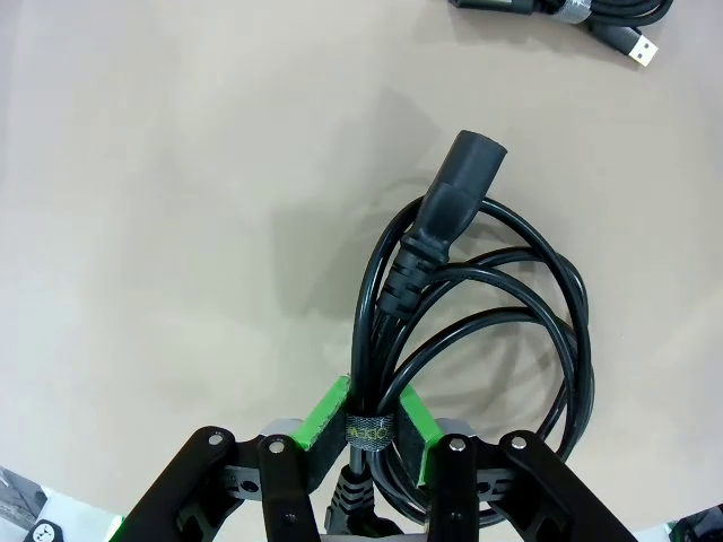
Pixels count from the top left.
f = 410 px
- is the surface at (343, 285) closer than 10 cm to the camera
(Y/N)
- N
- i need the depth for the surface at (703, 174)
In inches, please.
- 5.8 in
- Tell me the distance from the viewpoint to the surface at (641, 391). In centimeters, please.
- 19.3 cm
